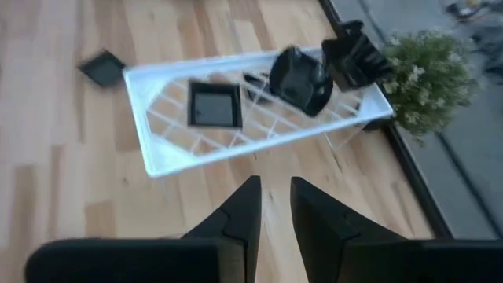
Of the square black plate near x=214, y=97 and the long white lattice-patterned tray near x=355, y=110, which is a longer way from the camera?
the long white lattice-patterned tray

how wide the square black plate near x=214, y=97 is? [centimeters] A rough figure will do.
6 centimeters

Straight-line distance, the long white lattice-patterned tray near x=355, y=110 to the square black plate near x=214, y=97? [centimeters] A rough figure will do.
21 centimeters

